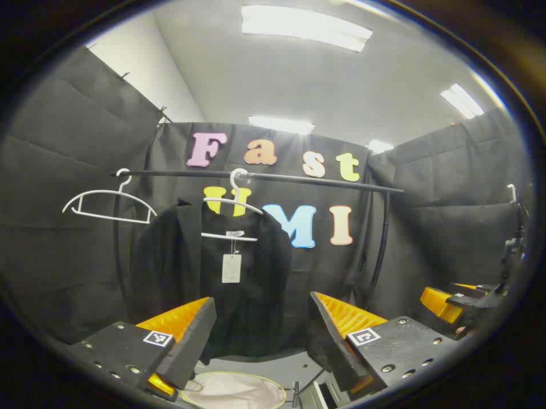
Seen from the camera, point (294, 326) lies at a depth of 97.8 centimetres.
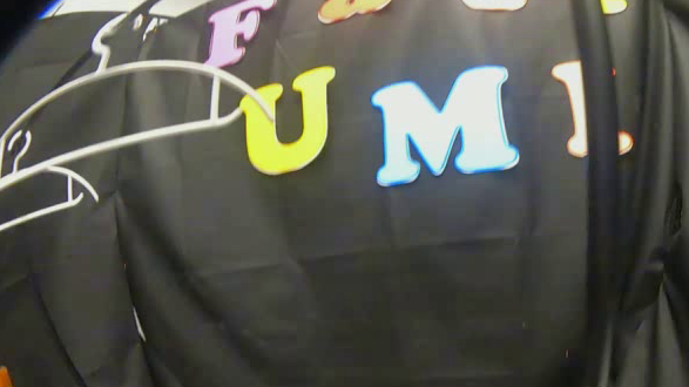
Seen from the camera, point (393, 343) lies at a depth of 85.8 centimetres.
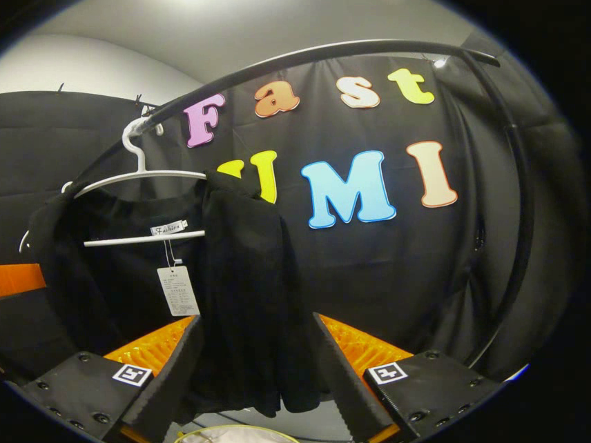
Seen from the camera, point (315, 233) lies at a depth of 88.1 centimetres.
